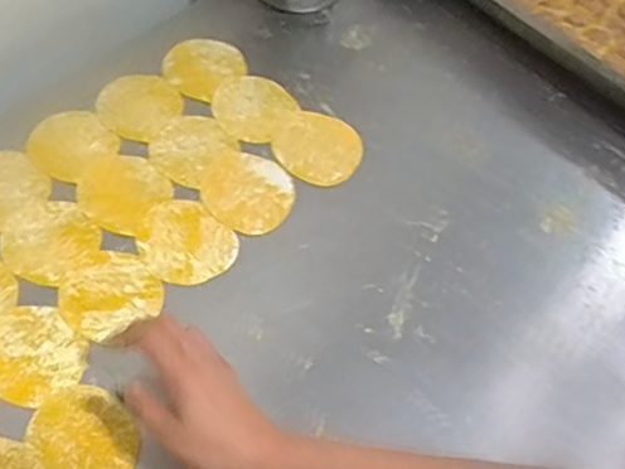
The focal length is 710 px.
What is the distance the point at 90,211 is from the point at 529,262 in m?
0.391

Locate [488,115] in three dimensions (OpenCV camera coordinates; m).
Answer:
(0.175, -0.119, 0.719)

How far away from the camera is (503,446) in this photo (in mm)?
550

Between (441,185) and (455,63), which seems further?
(455,63)

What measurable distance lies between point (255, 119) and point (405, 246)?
0.631ft

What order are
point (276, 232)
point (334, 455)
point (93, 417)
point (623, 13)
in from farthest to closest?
point (623, 13), point (276, 232), point (93, 417), point (334, 455)

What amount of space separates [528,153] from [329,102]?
0.199 metres

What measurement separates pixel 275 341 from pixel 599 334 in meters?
0.271

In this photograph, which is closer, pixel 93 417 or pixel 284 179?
pixel 93 417

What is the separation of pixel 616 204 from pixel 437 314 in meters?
0.216

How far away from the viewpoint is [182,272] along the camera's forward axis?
59.8cm

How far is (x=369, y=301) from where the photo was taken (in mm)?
603

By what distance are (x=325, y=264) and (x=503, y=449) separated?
0.666ft

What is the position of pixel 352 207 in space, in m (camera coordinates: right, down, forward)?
(0.036, -0.025, 0.648)

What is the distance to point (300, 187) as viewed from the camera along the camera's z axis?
0.655 m

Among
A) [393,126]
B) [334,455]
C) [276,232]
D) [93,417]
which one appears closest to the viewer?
[334,455]

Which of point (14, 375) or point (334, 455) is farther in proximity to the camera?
point (14, 375)

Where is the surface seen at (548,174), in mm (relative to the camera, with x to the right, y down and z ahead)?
(226, -57, 694)

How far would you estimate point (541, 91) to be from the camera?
2.457 ft

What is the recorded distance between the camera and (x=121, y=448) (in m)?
0.517

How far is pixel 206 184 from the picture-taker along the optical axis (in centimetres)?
64.4

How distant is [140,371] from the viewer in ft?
1.528

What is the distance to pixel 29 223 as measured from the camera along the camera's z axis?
1.990 feet
